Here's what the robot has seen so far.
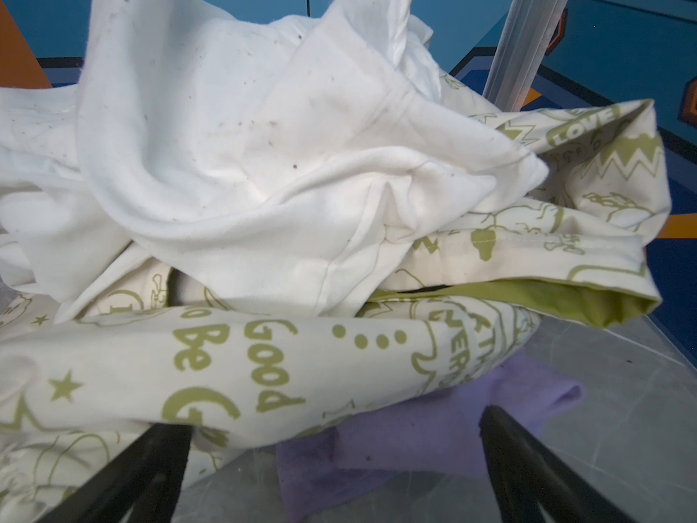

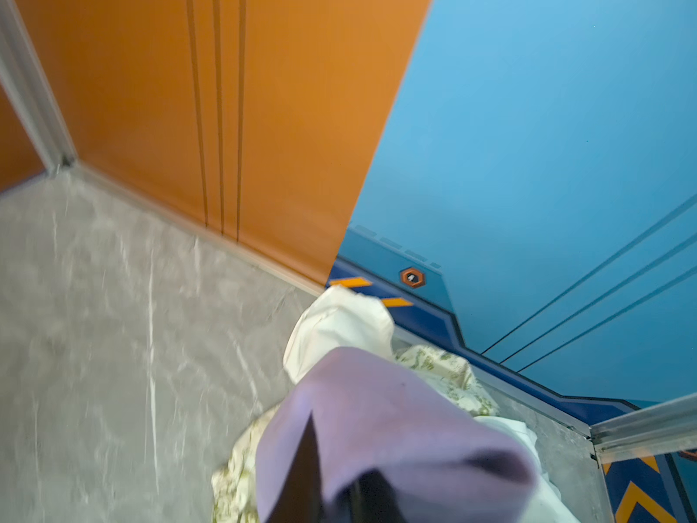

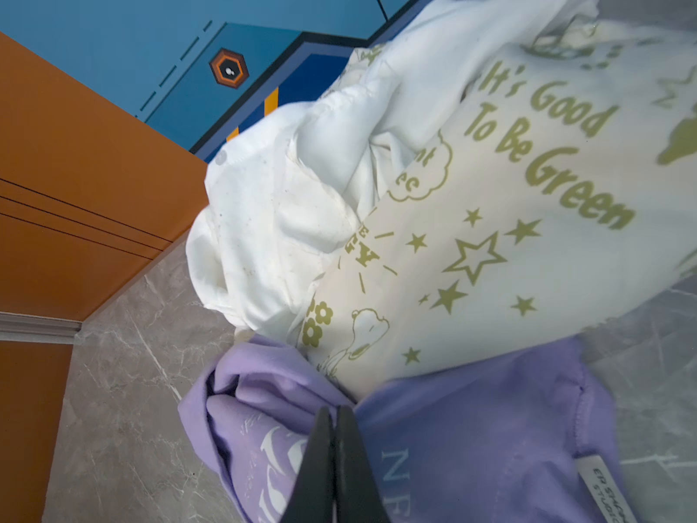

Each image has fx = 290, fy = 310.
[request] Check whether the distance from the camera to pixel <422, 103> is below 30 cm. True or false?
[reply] True
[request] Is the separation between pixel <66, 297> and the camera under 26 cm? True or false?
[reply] False
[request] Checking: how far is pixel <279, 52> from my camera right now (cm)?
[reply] 36.1
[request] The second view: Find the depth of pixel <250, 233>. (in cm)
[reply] 57.3
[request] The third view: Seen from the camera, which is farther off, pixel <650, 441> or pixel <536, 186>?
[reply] pixel <650, 441>
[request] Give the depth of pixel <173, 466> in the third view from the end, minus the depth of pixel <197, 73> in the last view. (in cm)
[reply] -27.0
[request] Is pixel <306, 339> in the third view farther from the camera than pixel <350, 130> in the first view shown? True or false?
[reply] True
